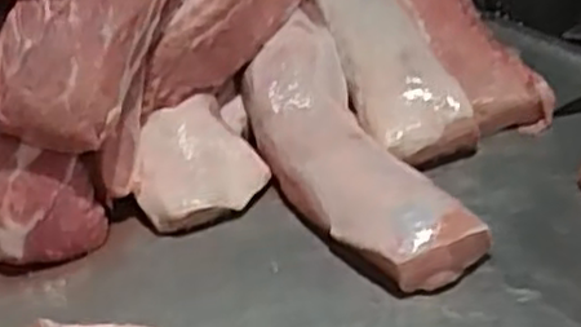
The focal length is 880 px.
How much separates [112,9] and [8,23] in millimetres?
104

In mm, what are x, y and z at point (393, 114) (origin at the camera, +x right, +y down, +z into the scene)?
(121, -58, 1032)

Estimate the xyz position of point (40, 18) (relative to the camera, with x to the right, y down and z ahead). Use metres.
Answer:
(-0.250, -0.145, 0.877)

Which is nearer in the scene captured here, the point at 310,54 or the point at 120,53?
the point at 120,53

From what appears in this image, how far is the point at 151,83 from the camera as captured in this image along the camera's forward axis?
96.9 centimetres

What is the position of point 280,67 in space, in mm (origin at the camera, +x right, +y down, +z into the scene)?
(-12, -115, 1056)

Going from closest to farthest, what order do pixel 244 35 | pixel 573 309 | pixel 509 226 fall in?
pixel 573 309
pixel 509 226
pixel 244 35

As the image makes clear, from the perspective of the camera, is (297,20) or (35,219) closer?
(35,219)

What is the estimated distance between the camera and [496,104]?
107.9cm

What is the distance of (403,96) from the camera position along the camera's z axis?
3.388 ft

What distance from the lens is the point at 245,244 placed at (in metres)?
0.921

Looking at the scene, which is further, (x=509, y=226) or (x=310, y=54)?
(x=310, y=54)

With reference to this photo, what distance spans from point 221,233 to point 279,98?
186mm

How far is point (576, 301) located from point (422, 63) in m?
0.354

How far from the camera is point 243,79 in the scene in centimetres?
106.1

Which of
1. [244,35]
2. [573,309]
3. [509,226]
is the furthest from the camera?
[244,35]

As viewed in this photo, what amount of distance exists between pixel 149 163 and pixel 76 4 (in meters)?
0.187

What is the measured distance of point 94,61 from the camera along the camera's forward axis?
0.869 metres

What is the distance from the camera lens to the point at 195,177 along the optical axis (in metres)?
0.945

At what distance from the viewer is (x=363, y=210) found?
2.859ft

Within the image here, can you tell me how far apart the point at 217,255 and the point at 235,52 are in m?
0.249

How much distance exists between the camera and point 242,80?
1064 mm

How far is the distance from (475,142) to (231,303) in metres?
0.367
